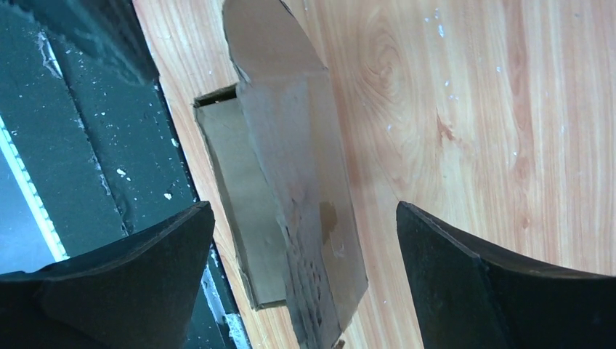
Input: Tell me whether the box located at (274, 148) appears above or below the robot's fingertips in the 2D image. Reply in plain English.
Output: The box located at (274, 148) appears above the robot's fingertips in the 2D image.
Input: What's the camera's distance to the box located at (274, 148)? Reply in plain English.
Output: Around 100 millimeters.
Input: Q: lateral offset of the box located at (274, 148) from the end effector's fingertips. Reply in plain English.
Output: For the box located at (274, 148): 4 millimeters left.
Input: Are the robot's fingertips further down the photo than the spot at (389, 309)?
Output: No.
